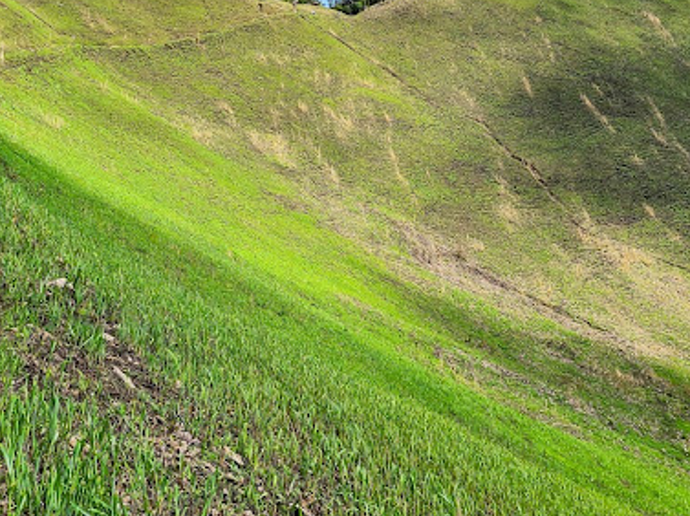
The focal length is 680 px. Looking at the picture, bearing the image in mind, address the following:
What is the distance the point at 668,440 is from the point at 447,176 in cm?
3376

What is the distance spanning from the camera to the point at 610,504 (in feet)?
60.9

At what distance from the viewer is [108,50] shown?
62.7m

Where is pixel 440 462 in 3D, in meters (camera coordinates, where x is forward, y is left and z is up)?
(15.05, -2.12, -4.39)

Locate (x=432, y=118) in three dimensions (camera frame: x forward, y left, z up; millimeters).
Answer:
(68715, -9249, 14648)

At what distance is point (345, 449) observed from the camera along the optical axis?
536 inches

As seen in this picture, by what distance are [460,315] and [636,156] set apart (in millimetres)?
36282

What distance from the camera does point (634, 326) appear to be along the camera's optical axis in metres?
43.5

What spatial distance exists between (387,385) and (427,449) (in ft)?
20.9

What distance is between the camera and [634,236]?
5522 cm

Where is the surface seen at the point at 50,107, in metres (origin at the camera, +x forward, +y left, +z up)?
(44.79, 18.97, 9.93)

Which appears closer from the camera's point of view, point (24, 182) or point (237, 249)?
point (24, 182)

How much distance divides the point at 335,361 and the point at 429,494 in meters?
9.22

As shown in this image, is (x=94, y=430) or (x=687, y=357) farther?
(x=687, y=357)

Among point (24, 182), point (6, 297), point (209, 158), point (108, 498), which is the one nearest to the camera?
point (108, 498)

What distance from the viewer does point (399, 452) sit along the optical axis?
1455 cm

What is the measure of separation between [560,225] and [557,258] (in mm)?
5254

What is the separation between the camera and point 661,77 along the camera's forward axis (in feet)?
245

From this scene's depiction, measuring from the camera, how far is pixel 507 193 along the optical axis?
59.0 m

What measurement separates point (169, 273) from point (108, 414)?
1277cm

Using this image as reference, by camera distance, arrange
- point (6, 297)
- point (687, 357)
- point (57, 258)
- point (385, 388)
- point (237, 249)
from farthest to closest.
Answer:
1. point (687, 357)
2. point (237, 249)
3. point (385, 388)
4. point (57, 258)
5. point (6, 297)

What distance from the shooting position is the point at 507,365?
33.7m

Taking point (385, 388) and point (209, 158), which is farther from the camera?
point (209, 158)
